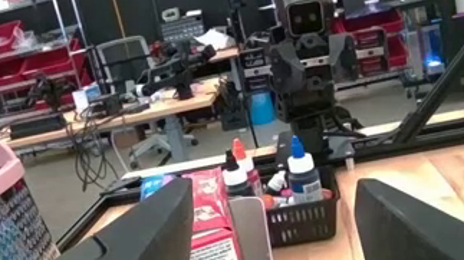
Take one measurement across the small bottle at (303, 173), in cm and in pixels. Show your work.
Actual size ≈ 7.3 cm
Opposite edges: (298, 137), (308, 201)
Apparent size = √((308 - 298)² + (201 - 137)²) = 65 px
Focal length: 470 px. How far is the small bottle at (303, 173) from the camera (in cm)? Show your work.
Depth = focal length · actual size / apparent size = 470 · 7.3 / 65 = 52.8 cm
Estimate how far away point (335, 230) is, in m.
0.529
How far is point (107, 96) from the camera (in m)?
2.296
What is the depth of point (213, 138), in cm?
387.5
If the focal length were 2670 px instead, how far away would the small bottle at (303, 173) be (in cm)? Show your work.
Depth = focal length · actual size / apparent size = 2670 · 7.3 / 65 = 299.9 cm
